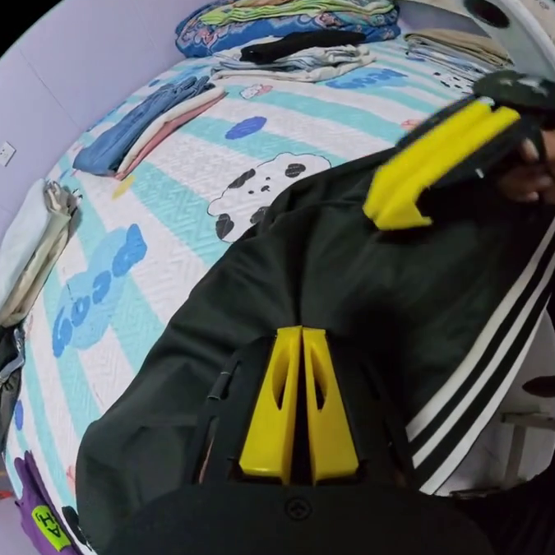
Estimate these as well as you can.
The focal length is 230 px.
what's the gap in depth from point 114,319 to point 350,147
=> Just about 4.3 centimetres.
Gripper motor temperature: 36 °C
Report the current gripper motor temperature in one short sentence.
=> The gripper motor temperature is 36 °C.
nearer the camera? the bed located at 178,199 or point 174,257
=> Should be point 174,257.
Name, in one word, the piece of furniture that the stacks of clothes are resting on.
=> Bed
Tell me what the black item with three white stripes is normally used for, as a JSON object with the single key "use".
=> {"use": "being worn as clothing"}
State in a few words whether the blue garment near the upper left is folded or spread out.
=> Folded
